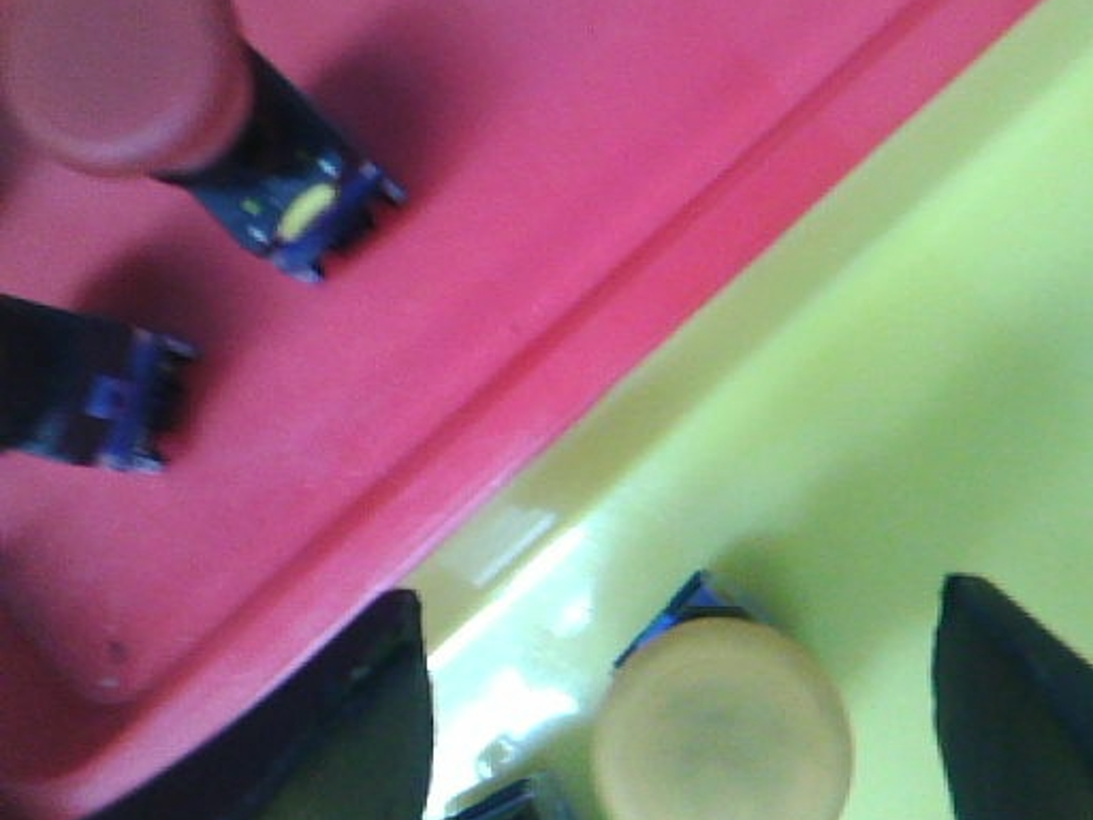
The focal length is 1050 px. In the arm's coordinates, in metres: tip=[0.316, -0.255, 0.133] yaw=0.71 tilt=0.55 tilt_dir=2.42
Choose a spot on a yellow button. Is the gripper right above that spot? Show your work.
Yellow button: pixel (720, 750)
Going straight down, the gripper lands at: (724, 642)
Offset right in the picture ≈ 0.000 m
Offset up in the picture ≈ -0.016 m
Picture right, in the arm's axes = (cos(yaw), sin(yaw)) = (cos(0.71), sin(0.71)) = (0.758, 0.652)
Picture up, in the arm's axes = (-sin(yaw), cos(yaw)) = (-0.652, 0.758)
Move = offset right * picture right + offset up * picture up = 0.000 * (0.758, 0.652) + (-0.016) * (-0.652, 0.758) = (0.010, -0.012) m
New position = tip + move = (0.316, -0.255) + (0.010, -0.012) = (0.326, -0.267) m
Distance to move = sqrt(0.010^2 + (-0.012)^2) = 0.016 m
Lined up (within 0.02 m)? 0.016 < 0.02, so yes
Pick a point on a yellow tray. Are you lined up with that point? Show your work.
Yellow tray: pixel (1068, 359)
Going straight down, the gripper lands at: (724, 642)
Offset right in the picture ≈ 0.073 m
Offset up in the picture ≈ 0.054 m
Picture right, in the arm's axes = (cos(yaw), sin(yaw)) = (cos(0.71), sin(0.71)) = (0.758, 0.652)
Picture up, in the arm's axes = (-sin(yaw), cos(yaw)) = (-0.652, 0.758)
Move = offset right * picture right + offset up * picture up = 0.073 * (0.758, 0.652) + 0.054 * (-0.652, 0.758) = (0.020, 0.089) m
New position = tip + move = (0.316, -0.255) + (0.020, 0.089) = (0.336, -0.166) m
Distance to move = sqrt(0.020^2 + 0.089^2) = 0.091 m
Lined up (within 0.02 m)? 0.091 >= 0.02, so no
